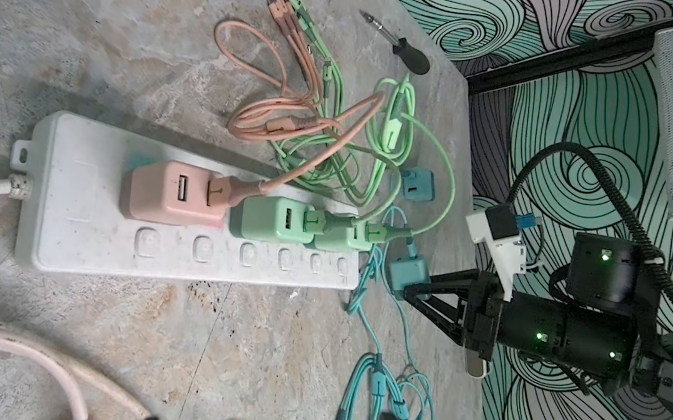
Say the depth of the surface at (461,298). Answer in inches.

Its depth is about 19.2in.

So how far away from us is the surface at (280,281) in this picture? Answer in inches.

Approximately 13.0in.

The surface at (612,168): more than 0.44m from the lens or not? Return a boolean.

True

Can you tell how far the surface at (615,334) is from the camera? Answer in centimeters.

Somewhere near 44.8cm.

